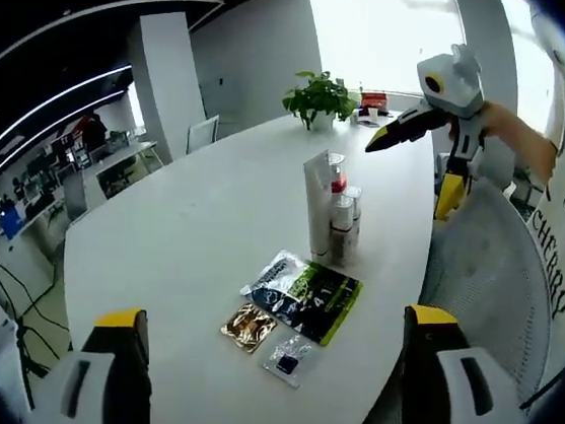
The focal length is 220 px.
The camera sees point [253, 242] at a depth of 42.3 cm.
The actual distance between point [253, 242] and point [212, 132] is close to 128.3 cm.
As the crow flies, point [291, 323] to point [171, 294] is 21.9 cm.
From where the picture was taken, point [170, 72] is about 208.6 cm away.
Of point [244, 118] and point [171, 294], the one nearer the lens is point [171, 294].
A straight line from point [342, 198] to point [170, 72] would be 298.0 cm long.
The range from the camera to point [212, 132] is 143.5 cm.
